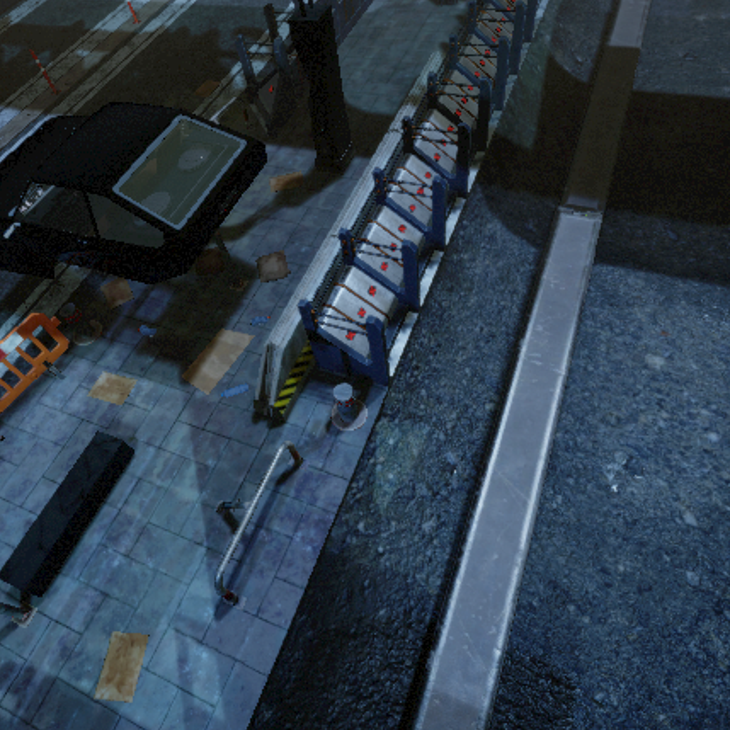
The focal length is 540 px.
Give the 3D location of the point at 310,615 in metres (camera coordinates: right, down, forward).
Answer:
(-0.58, 2.62, 5.80)

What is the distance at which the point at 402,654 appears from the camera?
20.3 feet

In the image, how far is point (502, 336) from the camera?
836 centimetres

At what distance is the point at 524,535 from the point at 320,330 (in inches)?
128

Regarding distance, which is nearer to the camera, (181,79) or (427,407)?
(427,407)

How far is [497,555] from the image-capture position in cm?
604

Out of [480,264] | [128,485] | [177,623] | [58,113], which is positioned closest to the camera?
[177,623]

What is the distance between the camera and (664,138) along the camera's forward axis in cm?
1055

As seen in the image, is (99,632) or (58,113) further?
(58,113)

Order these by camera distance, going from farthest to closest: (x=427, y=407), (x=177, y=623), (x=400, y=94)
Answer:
(x=400, y=94) → (x=427, y=407) → (x=177, y=623)

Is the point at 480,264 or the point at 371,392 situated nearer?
the point at 371,392

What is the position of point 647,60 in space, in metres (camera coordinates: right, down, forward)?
(6.20, -6.72, 12.02)

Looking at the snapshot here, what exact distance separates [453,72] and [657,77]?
17.4 ft

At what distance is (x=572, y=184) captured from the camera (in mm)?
9078

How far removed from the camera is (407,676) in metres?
6.09

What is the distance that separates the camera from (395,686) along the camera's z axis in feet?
19.8

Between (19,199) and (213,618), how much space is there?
569 centimetres

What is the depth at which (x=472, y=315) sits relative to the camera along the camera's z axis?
833cm

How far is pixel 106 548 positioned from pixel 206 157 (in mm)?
4864

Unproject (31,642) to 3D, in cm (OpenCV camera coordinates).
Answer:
(-351, 291, 568)

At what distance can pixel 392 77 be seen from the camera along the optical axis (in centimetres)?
1084

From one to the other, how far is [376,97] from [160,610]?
9.45m

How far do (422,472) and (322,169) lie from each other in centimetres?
547
